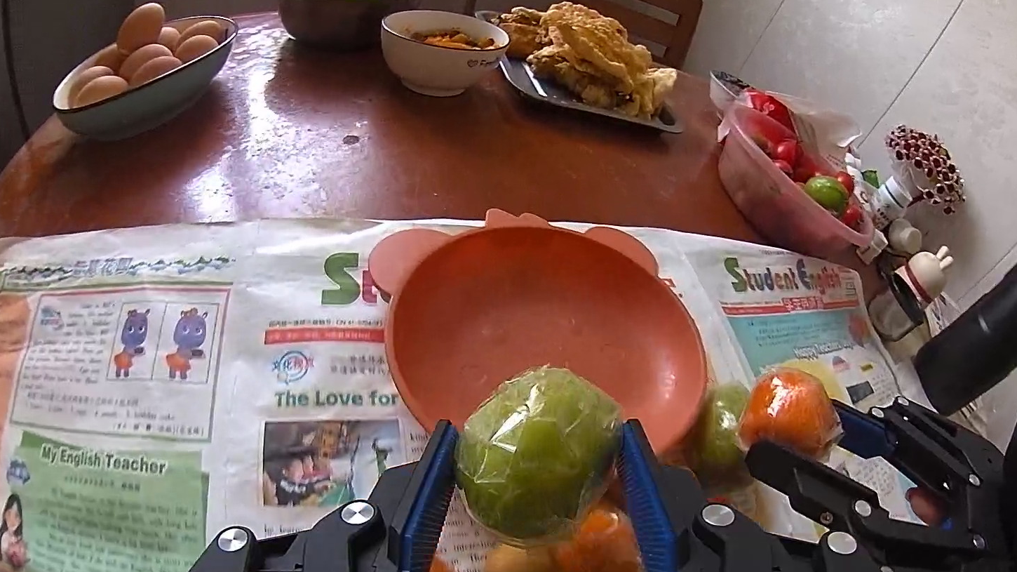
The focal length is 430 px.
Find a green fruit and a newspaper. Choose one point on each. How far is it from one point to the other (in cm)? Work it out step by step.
Green fruit: at (537, 449), depth ~ 10.3 cm
Newspaper: at (171, 385), depth ~ 14.0 cm
Gap across the image ~ 16.2 cm
Depth gap = 14.0 - 10.3 = 3.7 cm
Distance = sqrt(gap across the image**2 + depth gap**2) = sqrt(16.2**2 + 3.7**2) = 16.6 cm
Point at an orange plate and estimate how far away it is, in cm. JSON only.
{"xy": [494, 303], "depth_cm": 21.9}
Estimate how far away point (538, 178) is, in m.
0.305
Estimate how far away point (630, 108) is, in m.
0.400
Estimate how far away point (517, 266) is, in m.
0.229
